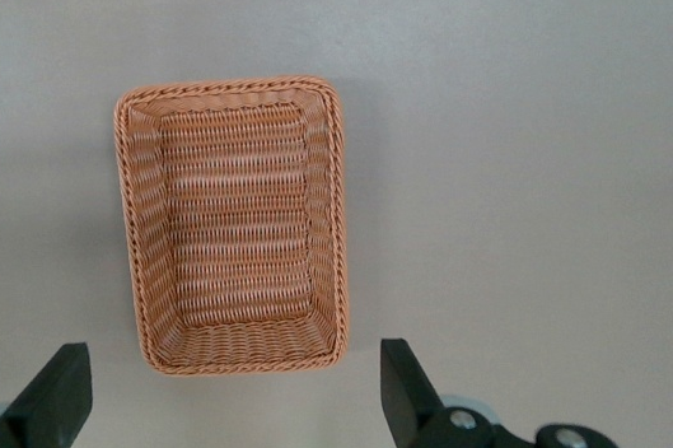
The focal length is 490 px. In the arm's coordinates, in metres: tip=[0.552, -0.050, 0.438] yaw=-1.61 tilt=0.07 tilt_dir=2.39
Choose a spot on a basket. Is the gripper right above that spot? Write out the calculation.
Basket: at (230, 164)
Going straight down, the gripper lands at: (273, 158)
Gap right in the picture ≈ -0.052 m
Gap up in the picture ≈ -0.008 m
Picture right, in the arm's axes = (cos(yaw), sin(yaw)) = (cos(-1.61), sin(-1.61)) = (-0.039, -0.999)
Picture up, in the arm's axes = (-sin(yaw), cos(yaw)) = (0.999, -0.039)
Move = gap right × picture right + gap up × picture up = -0.052 × (-0.039, -0.999) + (-0.008) × (0.999, -0.039) = (-0.006, 0.052) m
Target = tip + move = (0.552, -0.050) + (-0.006, 0.052) = (0.546, 0.002) m
Distance to move = √((-0.006)² + 0.052²) = 0.052 m
Lined up (within 0.02 m)? 0.052 ≥ 0.02, so no
